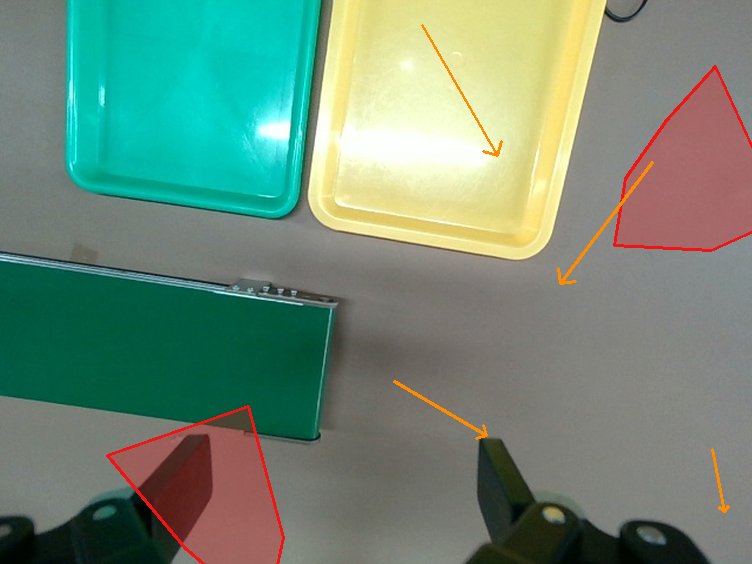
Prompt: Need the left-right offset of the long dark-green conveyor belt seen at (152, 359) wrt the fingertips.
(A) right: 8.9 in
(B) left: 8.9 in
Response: B

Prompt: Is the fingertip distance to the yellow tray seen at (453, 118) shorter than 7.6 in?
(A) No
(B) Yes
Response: A

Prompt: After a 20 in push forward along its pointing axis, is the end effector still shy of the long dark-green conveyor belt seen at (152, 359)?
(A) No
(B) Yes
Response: A

